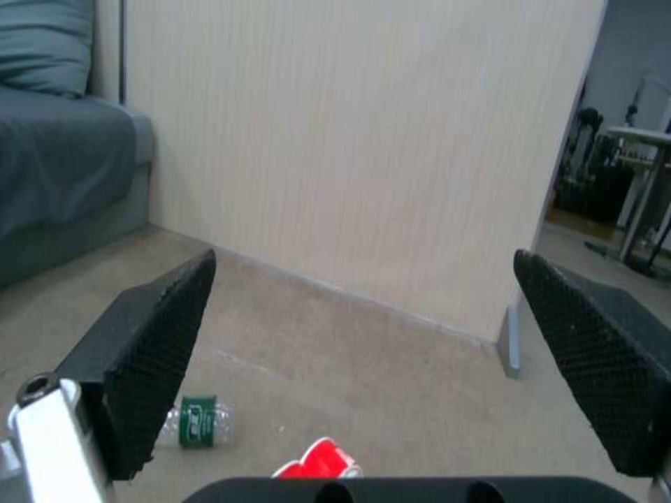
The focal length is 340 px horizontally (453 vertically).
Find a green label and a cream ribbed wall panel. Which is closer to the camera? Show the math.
Green label: pixel (194, 423), depth ~ 54.9 cm
Cream ribbed wall panel: pixel (349, 154), depth ~ 105.4 cm
Compare the depths: 54.9 < 105.4
Answer: green label
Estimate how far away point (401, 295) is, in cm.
114.2
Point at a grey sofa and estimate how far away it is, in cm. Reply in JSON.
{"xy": [63, 175], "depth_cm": 81.1}
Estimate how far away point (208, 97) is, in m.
1.090
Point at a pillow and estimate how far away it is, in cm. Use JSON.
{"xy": [45, 42], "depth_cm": 94.4}
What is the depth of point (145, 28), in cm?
107.1
